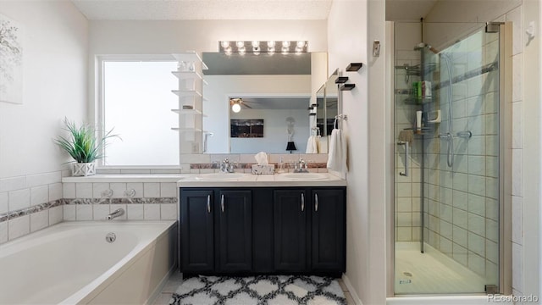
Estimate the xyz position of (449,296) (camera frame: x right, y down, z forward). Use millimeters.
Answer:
(1294, 1042, 1761)

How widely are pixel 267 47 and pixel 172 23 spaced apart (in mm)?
1089

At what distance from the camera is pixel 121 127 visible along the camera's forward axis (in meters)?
2.76

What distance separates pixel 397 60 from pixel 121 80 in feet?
9.37

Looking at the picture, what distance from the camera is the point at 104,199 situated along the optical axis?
2322mm

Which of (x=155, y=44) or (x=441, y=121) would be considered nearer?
(x=441, y=121)

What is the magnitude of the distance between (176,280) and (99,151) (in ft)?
5.49

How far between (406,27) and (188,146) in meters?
2.38

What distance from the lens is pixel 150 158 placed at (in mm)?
2748

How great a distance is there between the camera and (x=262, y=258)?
208 cm

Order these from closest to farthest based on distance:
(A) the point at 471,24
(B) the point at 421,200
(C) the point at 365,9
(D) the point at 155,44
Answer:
(C) the point at 365,9 → (A) the point at 471,24 → (B) the point at 421,200 → (D) the point at 155,44

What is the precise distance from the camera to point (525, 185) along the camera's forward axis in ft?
5.35

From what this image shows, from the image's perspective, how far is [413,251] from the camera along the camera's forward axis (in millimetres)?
2125

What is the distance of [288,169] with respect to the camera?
2.69 m

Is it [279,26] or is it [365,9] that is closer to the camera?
[365,9]

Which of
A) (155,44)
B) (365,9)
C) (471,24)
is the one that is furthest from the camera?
(155,44)

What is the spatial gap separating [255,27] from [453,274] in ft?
9.85

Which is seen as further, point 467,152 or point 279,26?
point 279,26

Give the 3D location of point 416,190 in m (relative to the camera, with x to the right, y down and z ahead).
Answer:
(1.35, 0.35, 2.25)

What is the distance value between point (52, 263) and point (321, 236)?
84.0 inches

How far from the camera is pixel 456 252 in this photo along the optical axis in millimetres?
2096

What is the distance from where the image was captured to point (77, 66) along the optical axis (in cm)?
254

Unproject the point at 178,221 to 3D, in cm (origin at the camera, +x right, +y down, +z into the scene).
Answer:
(-86, 64, 226)
